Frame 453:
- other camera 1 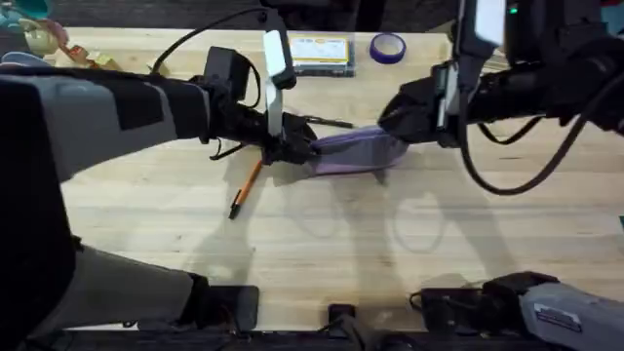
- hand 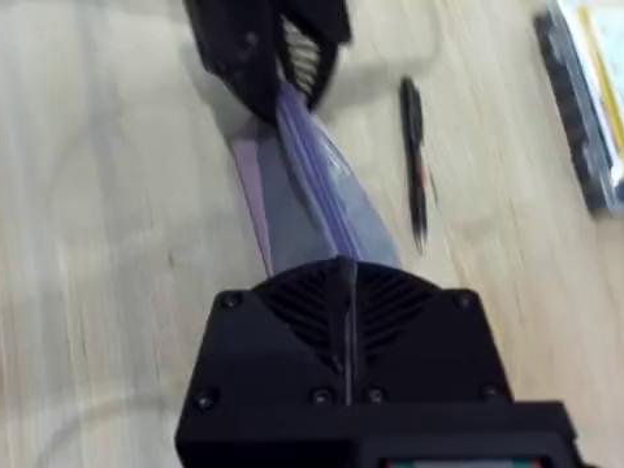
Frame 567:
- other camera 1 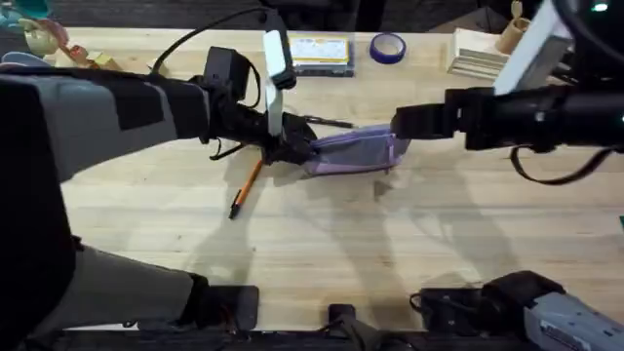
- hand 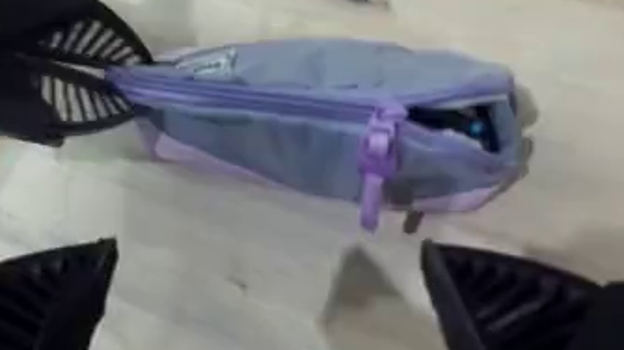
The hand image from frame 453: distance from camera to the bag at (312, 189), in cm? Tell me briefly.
Somewhere near 27.1 centimetres.
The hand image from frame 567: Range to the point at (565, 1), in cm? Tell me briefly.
Estimated at 37.7 centimetres.
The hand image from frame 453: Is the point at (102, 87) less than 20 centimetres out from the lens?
no
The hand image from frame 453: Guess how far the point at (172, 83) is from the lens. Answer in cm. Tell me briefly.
36.9 centimetres or so.
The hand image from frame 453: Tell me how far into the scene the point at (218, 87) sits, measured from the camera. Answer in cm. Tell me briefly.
37.4 centimetres, roughly.
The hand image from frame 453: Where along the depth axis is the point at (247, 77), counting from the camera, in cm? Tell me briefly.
Close to 27.8 centimetres.
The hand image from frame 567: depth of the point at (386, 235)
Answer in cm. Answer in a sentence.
It's 38.9 centimetres away.
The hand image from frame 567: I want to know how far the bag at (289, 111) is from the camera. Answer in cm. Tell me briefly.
Estimated at 31.3 centimetres.
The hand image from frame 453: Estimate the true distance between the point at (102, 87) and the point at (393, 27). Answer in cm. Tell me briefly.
Approximately 24.0 centimetres.
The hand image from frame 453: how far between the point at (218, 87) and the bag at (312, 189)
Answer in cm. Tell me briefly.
Around 15.4 centimetres, point to point.
